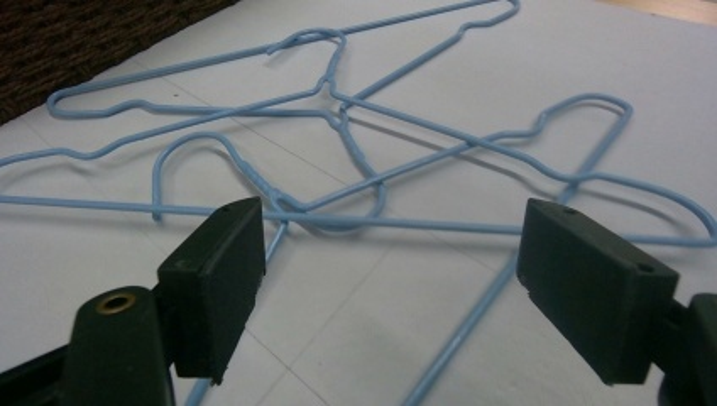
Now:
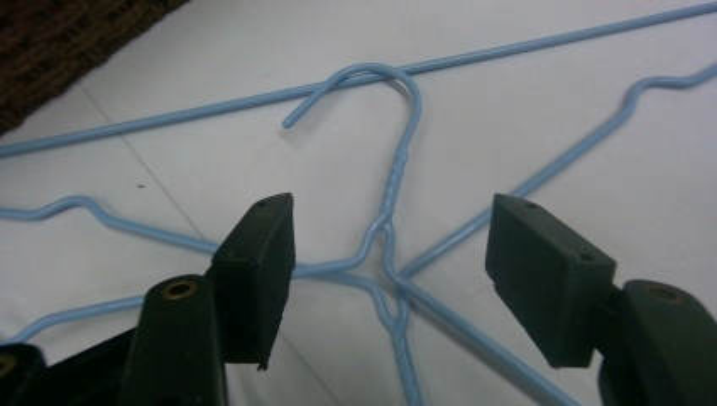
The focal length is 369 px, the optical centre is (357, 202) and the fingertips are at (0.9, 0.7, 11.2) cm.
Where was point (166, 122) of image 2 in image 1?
[191, 67]
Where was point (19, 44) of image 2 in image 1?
[103, 26]
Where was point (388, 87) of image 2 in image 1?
[327, 41]
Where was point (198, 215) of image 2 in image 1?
[213, 102]
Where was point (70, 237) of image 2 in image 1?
[128, 120]
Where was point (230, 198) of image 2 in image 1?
[233, 93]
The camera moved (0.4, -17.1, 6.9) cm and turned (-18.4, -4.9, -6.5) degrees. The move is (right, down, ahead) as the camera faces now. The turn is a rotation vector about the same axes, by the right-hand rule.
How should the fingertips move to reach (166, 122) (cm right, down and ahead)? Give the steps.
Match in image 1: (191, 67)
Lens distortion: small
With the camera's turn undone = (191, 67) rotated by (18.4, 4.9, 6.5) degrees = (225, -104)
Disparity in y = -104 − 122 = -226 px
Pixels from centre = -104 − 202 = -306 px
Depth = (focal length × move down − pixels from centre × move ahead) / disparity = (369 × (-17.1) − (-306) × 6.9) / (-226) = (-6309.9 − (-2111.4)) / (-226) = -4198.5 / (-226) = 18.6 cm
Right of the camera = (x − centre x) × depth / focal length = (166 − 357) × 18.6 / 369 = -9.6 cm
Down from the camera = (y − centre y) × depth / focal length = (122 − 202) × 18.6 / 369 = -4.0 cm
From the fingertips = (right, down, depth) − fingertips = (-9.6, -4.0, 18.6) − (0.9, 0.7, 11.2) = (-10.5, -4.7, 7.4) cm
Between the fingers? no
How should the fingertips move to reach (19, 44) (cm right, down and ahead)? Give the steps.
Match in image 1: (103, 26)
Lens distortion: small
With the camera's turn undone = (103, 26) rotated by (18.4, 4.9, 6.5) degrees = (122, -170)
Disparity in y = -170 − 44 = -214 px
Pixels from centre = -170 − 202 = -372 px
Depth = (focal length × move down − pixels from centre × move ahead) / disparity = (369 × (-17.1) − (-372) × 6.9) / (-214) = (-6309.9 − (-2566.8)) / (-214) = -3743.1 / (-214) = 17.5 cm
Right of the camera ≈ -16.2 cm
Down from the camera ≈ -7.5 cm
From the fingertips = (right, down, depth) − fingertips = (-16.2, -7.5, 17.5) − (0.9, 0.7, 11.2) = (-17.1, -8.2, 6.3) cm
Between the fingers? no
